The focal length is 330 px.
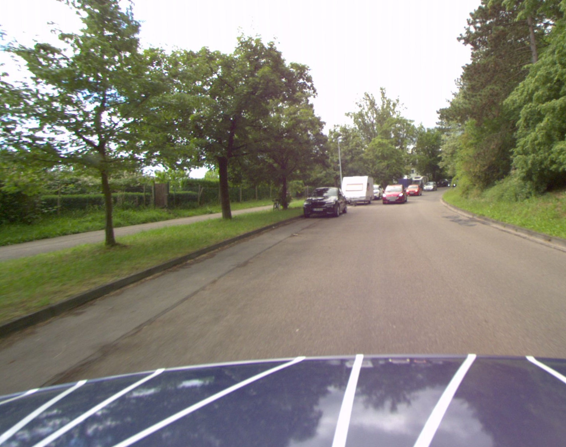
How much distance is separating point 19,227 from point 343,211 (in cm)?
1458

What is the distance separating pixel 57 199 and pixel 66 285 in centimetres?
1337

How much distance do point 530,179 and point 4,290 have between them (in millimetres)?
14627

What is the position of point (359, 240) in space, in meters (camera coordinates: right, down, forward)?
(2.81, 0.62, 11.62)

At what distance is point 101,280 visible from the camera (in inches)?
267

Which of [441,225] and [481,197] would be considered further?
[481,197]

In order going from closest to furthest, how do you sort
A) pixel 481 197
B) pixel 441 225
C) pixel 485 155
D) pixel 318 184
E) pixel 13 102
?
1. pixel 13 102
2. pixel 441 225
3. pixel 485 155
4. pixel 481 197
5. pixel 318 184

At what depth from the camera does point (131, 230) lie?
18153mm

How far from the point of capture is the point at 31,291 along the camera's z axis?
6612 mm

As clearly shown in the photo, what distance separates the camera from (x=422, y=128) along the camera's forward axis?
63329 mm

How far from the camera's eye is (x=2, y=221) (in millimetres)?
15887

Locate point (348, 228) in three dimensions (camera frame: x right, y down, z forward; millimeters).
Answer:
(2821, 200, 13600)

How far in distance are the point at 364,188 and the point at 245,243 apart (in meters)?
18.1

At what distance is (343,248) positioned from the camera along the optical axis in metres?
9.29

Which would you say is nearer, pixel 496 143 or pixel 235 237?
pixel 235 237

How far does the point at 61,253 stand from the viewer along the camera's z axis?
12.2m

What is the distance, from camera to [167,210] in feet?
78.2

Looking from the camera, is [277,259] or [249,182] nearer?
[277,259]

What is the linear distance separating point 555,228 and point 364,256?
5918mm

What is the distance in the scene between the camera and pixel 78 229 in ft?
57.3

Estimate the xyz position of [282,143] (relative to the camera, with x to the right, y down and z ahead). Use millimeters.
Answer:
(173, -4087, 17046)

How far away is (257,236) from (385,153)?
46.2 metres

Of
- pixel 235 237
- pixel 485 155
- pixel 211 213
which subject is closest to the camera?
pixel 235 237
